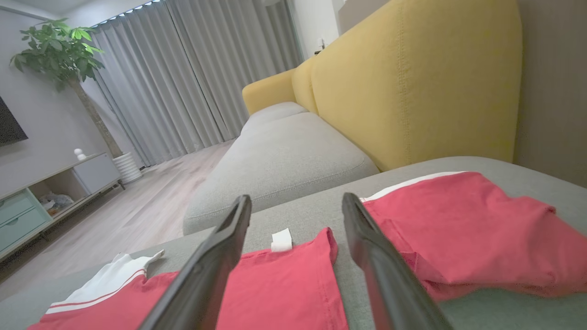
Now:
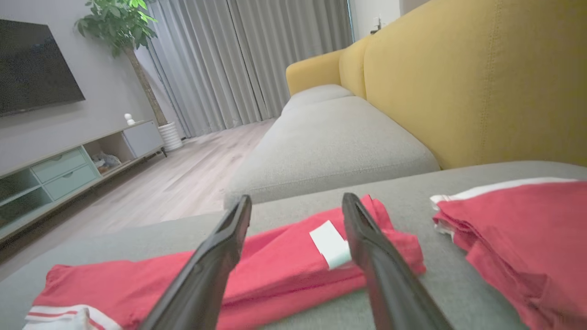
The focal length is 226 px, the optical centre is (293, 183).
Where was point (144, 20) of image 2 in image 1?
[89, 52]
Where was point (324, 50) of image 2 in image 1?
[277, 70]
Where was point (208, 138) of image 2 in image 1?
[169, 165]
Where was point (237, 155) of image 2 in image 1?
[201, 179]
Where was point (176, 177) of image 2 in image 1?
[136, 210]
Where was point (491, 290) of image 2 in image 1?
hidden
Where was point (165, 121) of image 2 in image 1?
[120, 152]
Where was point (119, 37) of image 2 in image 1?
[62, 70]
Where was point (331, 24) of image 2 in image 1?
[281, 45]
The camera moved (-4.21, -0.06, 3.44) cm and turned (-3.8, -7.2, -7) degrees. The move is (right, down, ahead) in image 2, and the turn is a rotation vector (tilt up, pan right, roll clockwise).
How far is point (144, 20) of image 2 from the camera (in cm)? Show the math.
In image 1: (89, 52)
Lens distortion: too large to triangulate
Estimated depth ≈ 257.0 cm
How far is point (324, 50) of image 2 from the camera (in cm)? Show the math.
In image 1: (277, 70)
Lens distortion: small
Corrected for the turn = (277, 70) rotated by (3.8, 7.2, 7) degrees = (321, 51)
Parallax in x = 321 - 324 = -3 px, too small to triangulate
Estimated depth ≈ 311.6 cm
